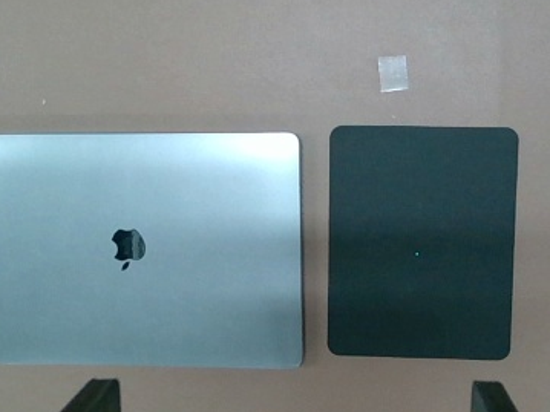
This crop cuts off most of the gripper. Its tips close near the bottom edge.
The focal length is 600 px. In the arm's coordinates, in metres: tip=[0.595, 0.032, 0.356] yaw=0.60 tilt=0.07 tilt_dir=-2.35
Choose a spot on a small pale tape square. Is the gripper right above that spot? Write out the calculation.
Small pale tape square: pixel (392, 68)
Going straight down, the gripper lands at: (351, 199)
Error right in the picture: about 0.038 m
Error up in the picture: about 0.114 m
Picture right, in the arm's axes = (cos(yaw), sin(yaw)) = (cos(0.60), sin(0.60)) = (0.825, 0.565)
Picture up, in the arm's axes = (-sin(yaw), cos(yaw)) = (-0.565, 0.825)
Move = error right * picture right + error up * picture up = 0.038 * (0.825, 0.565) + 0.114 * (-0.565, 0.825) = (-0.033, 0.116) m
Goal = tip + move = (0.595, 0.032) + (-0.033, 0.116) = (0.562, 0.148) m
Length of the move = sqrt((-0.033)^2 + 0.116^2) = 0.121 m
Lined up (within 0.02 m)? 0.121 >= 0.02, so no
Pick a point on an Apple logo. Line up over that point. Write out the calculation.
Apple logo: pixel (130, 241)
Going straight down, the gripper lands at: (351, 199)
Error right in the picture: about -0.197 m
Error up in the picture: about -0.034 m
Picture right, in the arm's axes = (cos(yaw), sin(yaw)) = (cos(0.60), sin(0.60)) = (0.825, 0.565)
Picture up, in the arm's axes = (-sin(yaw), cos(yaw)) = (-0.565, 0.825)
Move = error right * picture right + error up * picture up = -0.197 * (0.825, 0.565) + (-0.034) * (-0.565, 0.825) = (-0.143, -0.139) m
Goal = tip + move = (0.595, 0.032) + (-0.143, -0.139) = (0.452, -0.107) m
Length of the move = sqrt((-0.143)^2 + (-0.139)^2) = 0.199 m
Lined up to begin with (within 0.02 m)? 0.199 >= 0.02, so no
